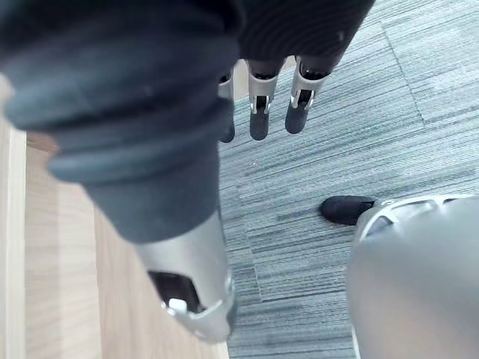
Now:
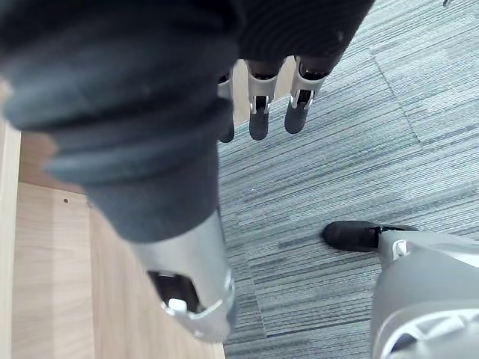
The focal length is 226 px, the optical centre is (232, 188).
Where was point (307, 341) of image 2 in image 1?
[300, 306]
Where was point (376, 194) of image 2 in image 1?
[375, 170]
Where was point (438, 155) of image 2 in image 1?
[440, 134]
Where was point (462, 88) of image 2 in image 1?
[471, 68]
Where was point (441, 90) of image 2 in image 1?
[450, 69]
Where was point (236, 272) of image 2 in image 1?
[235, 242]
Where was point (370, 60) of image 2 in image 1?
[380, 34]
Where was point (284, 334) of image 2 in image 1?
[278, 300]
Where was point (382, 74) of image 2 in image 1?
[391, 49]
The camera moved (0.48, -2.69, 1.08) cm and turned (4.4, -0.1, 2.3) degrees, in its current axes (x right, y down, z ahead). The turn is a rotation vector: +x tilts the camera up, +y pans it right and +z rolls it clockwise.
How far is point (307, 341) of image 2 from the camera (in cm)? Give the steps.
In image 1: (300, 306)
Lens distortion: small
Corrected for the turn = (300, 306) rotated by (-4.4, 0.1, -2.3) degrees = (309, 326)
Shift in y = 326 − 341 = -15 px
Pixels from centre = 326 − 188 = 138 px
Depth = (focal length × move down − pixels from centre × move ahead) / shift = (226 × (-2.69) − 138 × 1.08) / (-15) = (-607.94 − 149.04) / (-15) = -756.98 / (-15) = 50.5 cm
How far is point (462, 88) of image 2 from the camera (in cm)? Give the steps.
In image 1: (471, 68)
Lens distortion: too large to triangulate
Depth by eye ≈ 49.8 cm
